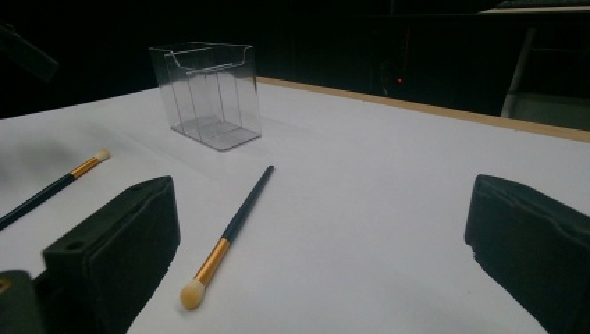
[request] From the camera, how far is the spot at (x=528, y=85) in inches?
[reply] The spot at (x=528, y=85) is at a depth of 53.9 in.
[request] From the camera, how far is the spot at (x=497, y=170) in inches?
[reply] The spot at (x=497, y=170) is at a depth of 10.5 in.
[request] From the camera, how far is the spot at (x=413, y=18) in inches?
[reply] The spot at (x=413, y=18) is at a depth of 41.3 in.
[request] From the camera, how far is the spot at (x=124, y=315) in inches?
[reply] The spot at (x=124, y=315) is at a depth of 2.5 in.
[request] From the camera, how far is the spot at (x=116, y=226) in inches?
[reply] The spot at (x=116, y=226) is at a depth of 2.5 in.
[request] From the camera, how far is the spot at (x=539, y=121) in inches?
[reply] The spot at (x=539, y=121) is at a depth of 54.4 in.
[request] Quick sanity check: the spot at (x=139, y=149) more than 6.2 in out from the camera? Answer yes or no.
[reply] yes
